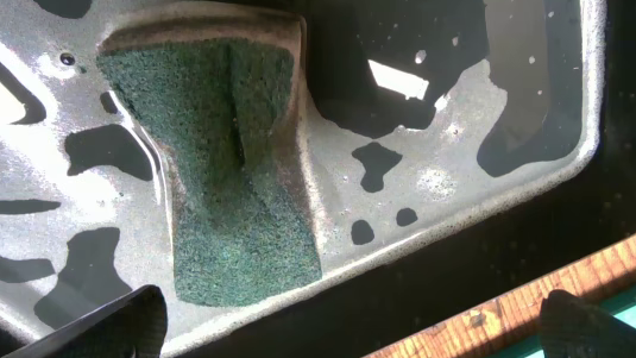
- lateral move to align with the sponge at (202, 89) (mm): left: 37
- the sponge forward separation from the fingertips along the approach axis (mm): 25
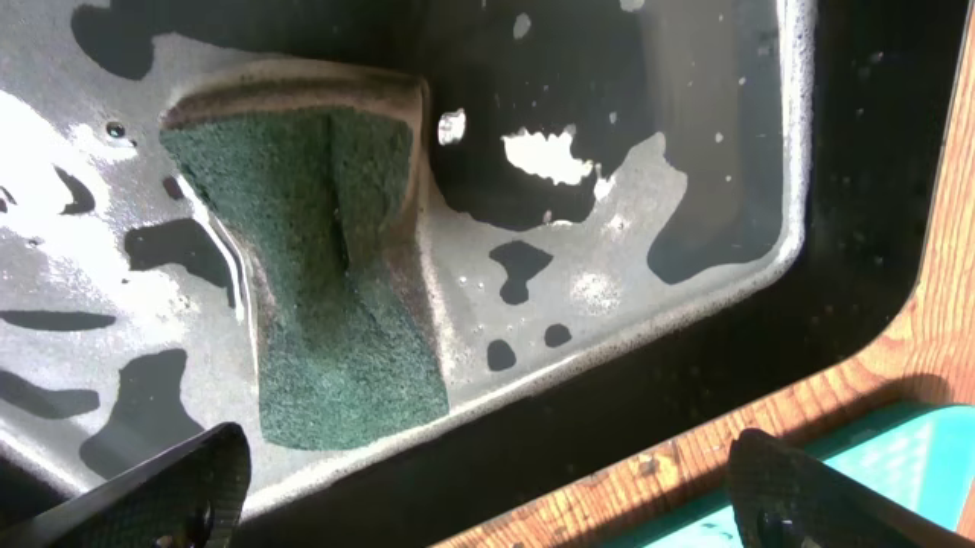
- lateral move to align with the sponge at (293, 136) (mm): left: 36
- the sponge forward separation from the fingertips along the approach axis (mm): 25
